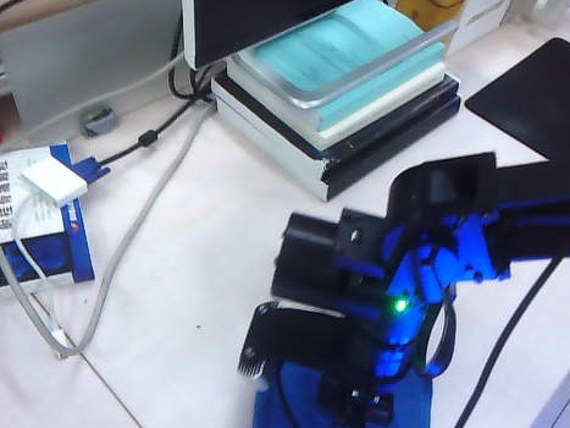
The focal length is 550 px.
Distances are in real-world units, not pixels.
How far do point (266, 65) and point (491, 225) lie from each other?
0.454 metres

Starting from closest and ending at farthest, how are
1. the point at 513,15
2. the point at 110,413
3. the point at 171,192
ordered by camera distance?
1. the point at 110,413
2. the point at 171,192
3. the point at 513,15

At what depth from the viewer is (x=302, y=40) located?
73.6 cm

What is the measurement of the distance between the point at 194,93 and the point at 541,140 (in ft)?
1.673

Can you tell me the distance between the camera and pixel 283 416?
497 millimetres

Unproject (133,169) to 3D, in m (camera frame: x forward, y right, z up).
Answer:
(0.691, -0.187, 0.055)

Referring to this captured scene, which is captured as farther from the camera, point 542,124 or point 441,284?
point 542,124

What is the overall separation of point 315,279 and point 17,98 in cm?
44.4

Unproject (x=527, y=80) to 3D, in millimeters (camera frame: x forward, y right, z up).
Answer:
(914, 401, 220)

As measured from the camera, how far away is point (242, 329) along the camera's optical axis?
565 mm

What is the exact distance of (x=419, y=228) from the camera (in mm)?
310

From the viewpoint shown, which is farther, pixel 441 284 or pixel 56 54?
pixel 56 54

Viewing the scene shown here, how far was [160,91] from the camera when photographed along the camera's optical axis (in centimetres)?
76.8

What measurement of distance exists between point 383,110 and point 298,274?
428 millimetres

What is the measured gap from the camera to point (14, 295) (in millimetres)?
560

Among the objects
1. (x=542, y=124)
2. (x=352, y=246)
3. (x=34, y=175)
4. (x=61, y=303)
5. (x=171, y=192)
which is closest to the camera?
(x=352, y=246)

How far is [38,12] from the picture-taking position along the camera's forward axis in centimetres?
64.5

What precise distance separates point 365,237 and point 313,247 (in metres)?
0.034

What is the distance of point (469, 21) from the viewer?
35.63 inches

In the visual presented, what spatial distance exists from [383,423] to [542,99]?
2.175 ft

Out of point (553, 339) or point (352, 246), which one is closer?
point (352, 246)

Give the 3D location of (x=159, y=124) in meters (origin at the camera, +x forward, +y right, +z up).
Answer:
(0.748, -0.169, 0.120)

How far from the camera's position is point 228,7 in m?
0.514
